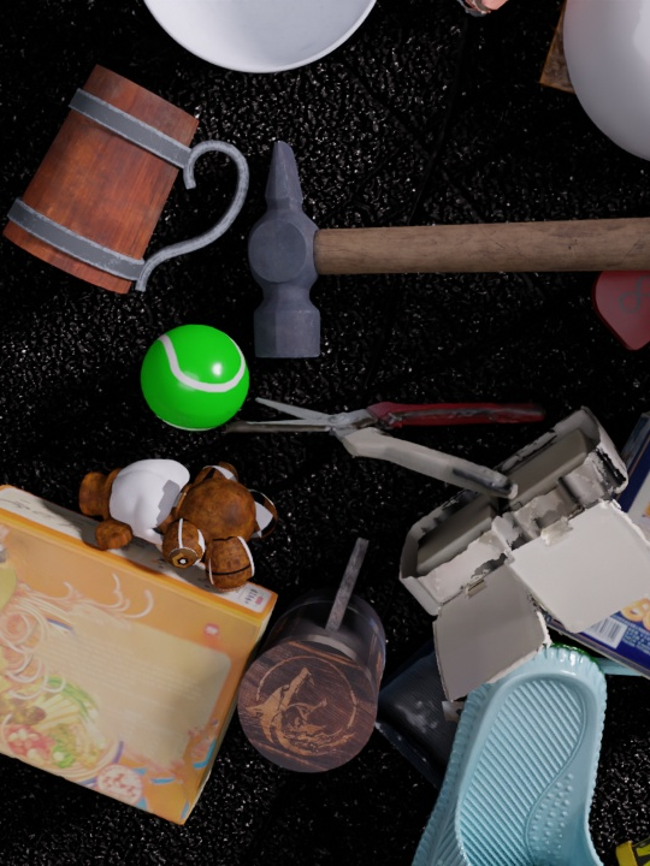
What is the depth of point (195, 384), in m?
0.644
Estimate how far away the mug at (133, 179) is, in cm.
65.9
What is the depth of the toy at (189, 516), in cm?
68.6
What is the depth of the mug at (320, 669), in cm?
67.8
